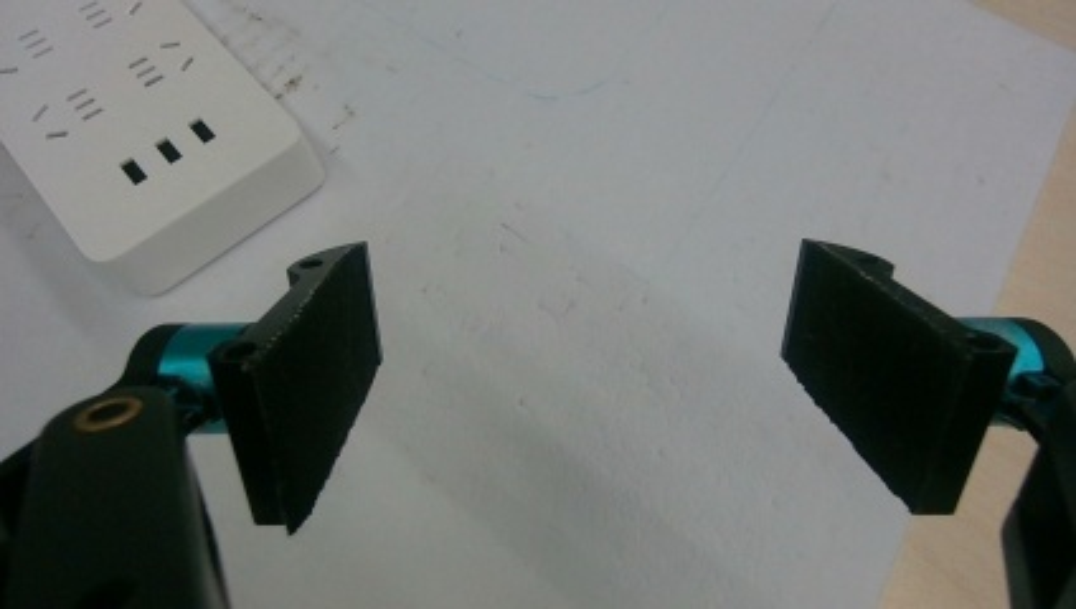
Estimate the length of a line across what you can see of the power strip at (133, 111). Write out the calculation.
Actual span ≈ 8.6 cm
Endpoints: (34, 184), (225, 46)
Span in pixels = sqrt((225 - 34)^2 + (184 - 46)^2) = 236 px
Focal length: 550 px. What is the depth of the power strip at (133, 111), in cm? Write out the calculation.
Distance = focal length * actual span / span in pixels = 550 * 8.6 / 236 = 20.0 cm
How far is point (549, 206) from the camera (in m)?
0.235
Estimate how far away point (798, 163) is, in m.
0.248
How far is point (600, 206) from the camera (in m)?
0.236
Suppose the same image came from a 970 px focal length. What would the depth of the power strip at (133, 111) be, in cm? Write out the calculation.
Distance = focal length * actual span / span in pixels = 970 * 8.6 / 236 = 35.3 cm
